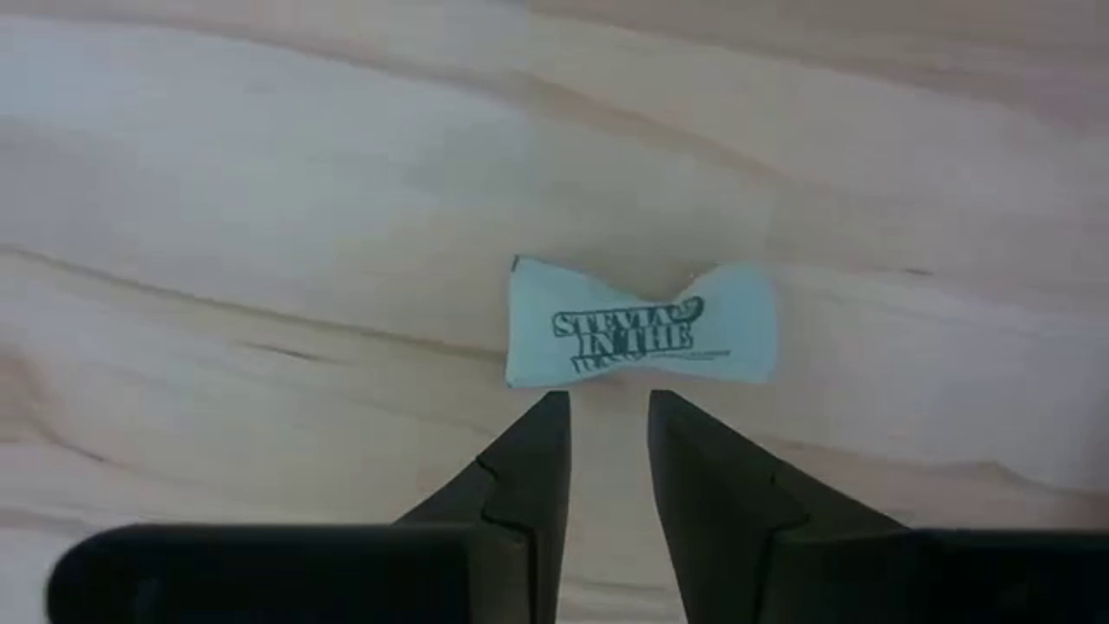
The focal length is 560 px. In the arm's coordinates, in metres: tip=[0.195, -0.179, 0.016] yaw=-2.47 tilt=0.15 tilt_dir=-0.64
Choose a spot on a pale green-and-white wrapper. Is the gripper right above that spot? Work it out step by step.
Pale green-and-white wrapper: pixel (586, 331)
Spot straight below the gripper: (605, 371)
Offset right in the image ≈ -0.004 m
Offset up in the image ≈ 0.010 m
Image right, in the arm's axes = (cos(yaw), sin(yaw)) = (cos(-2.47), sin(-2.47)) = (-0.783, -0.622)
Image up, in the arm's axes = (-sin(yaw), cos(yaw)) = (0.622, -0.783)
Move = offset right × image right + offset up × image up = -0.004 × (-0.783, -0.622) + 0.010 × (0.622, -0.783) = (0.009, -0.005) m
Target = tip + move = (0.195, -0.179) + (0.009, -0.005) = (0.204, -0.184) m
Distance to move = √(0.009² + (-0.005)²) = 0.010 m
Lined up (within 0.02 m)? 0.010 < 0.02, so yes
